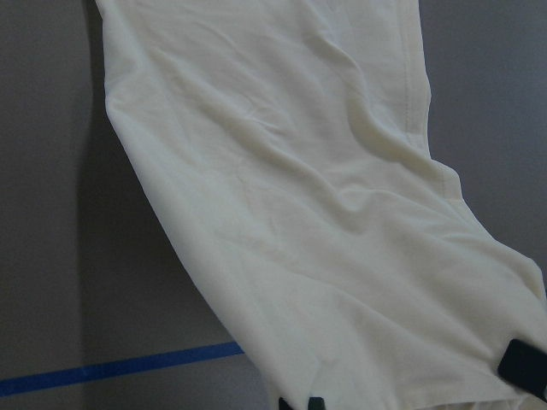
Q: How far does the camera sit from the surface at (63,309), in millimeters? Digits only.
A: 256
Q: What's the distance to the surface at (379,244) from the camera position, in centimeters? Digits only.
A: 33
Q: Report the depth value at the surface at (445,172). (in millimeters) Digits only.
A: 372
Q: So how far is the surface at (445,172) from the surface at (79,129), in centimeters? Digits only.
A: 31
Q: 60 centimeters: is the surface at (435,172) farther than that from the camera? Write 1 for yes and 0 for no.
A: 0
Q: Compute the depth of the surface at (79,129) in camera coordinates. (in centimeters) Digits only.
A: 27
